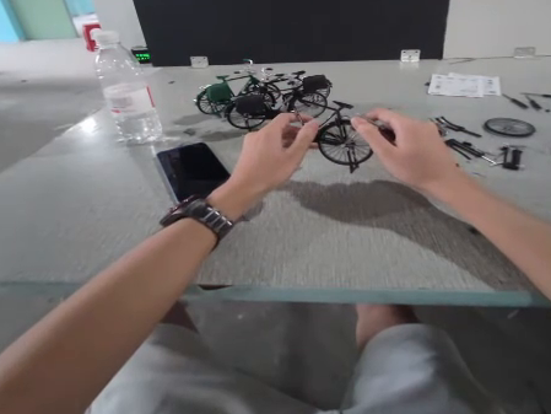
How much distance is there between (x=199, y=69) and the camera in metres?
0.945

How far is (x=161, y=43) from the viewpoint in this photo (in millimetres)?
912

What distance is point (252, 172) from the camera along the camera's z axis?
0.398 metres

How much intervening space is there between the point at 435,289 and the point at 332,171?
20.7 cm

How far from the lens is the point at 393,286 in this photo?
0.357 metres

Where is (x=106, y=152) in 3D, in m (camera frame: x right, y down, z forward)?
(-0.255, -0.107, 0.577)

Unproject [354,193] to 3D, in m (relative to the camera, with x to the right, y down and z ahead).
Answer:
(0.092, -0.022, 0.456)

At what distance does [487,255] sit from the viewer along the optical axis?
14.74 inches

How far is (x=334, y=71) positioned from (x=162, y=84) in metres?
0.414

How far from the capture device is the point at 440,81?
73.9 centimetres

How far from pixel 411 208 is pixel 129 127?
0.417 meters

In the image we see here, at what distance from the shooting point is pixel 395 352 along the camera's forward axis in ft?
2.089

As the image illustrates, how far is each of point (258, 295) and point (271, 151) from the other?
168 millimetres

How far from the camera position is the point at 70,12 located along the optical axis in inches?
189.57

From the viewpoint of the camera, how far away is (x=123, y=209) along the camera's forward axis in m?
0.467

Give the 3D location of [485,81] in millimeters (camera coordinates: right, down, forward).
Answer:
(445, -335, 727)

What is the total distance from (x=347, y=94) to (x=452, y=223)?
1.389 ft
